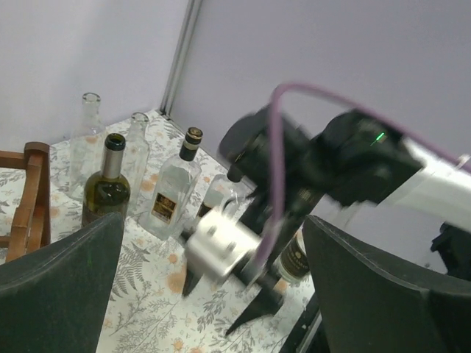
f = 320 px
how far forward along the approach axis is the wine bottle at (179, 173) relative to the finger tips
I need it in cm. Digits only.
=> 29.7
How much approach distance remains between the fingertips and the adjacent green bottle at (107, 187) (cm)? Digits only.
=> 22.5
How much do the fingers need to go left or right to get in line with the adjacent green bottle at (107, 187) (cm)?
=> left by 17.0
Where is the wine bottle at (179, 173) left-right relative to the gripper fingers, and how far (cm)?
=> left by 7.0
